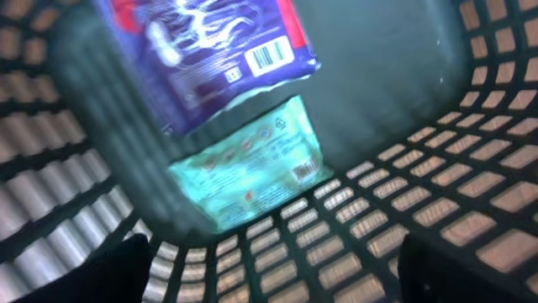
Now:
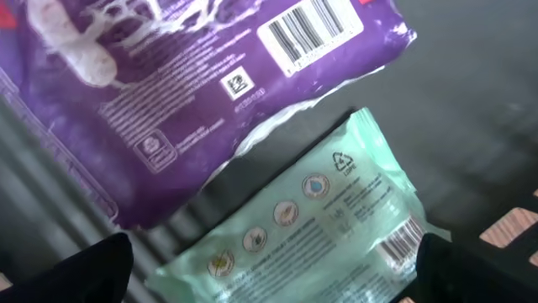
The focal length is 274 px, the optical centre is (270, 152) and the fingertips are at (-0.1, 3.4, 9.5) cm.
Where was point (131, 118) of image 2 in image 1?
[181, 83]
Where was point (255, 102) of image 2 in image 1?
[239, 85]
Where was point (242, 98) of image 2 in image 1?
[233, 82]
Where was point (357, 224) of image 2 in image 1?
[282, 156]
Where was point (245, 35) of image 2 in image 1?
[238, 54]
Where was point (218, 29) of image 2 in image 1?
[227, 49]
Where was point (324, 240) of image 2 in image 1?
[263, 161]
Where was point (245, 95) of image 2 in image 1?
[235, 81]
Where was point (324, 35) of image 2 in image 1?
[274, 60]
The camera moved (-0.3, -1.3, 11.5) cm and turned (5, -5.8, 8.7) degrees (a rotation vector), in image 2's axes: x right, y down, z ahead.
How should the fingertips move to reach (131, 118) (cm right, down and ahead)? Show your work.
Match in image 1: (181, 83)
Lens distortion: small
Corrected for the turn = (181, 83) rotated by (-5, 5.8, -8.7) degrees = (205, 121)
Disparity in x = 205 - 131 = 74 px
Pixels from centre = 205 - 270 = -65 px
Depth = (focal length × move right - pixels from centre × move ahead) / disparity = (274 × (-0.3) - (-65) × 11.5) / 74 = (-82.2 - (-747.5)) / 74 = 665.3 / 74 = 9.0 cm
Right of the camera = (x - centre x) × depth / focal length = (131 - 270) × 9.0 / 274 = -4.6 cm
Down from the camera = (y - centre y) × depth / focal length = (118 - 152) × 9.0 / 274 = -1.1 cm
From the fingertips = (right, down, depth) - fingertips = (-4.6, -1.1, 9.0) - (-0.1, 3.4, 9.5) = (-4.5, -4.5, -0.5) cm
Between the fingers? no
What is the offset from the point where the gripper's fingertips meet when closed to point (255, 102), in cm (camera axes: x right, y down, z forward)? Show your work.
Match in image 1: (239, 85)
Lens distortion: small, but there's too little parallax to triangulate reliably
Depth ≈ 9.0 cm
Right of the camera = (x - centre x) × depth / focal length = (255 - 270) × 9.0 / 274 = -0.5 cm
Down from the camera = (y - centre y) × depth / focal length = (102 - 152) × 9.0 / 274 = -1.6 cm
From the fingertips = (right, down, depth) - fingertips = (-0.5, -1.6, 9.0) - (-0.1, 3.4, 9.5) = (-0.4, -5.0, -0.5) cm
Between the fingers? no
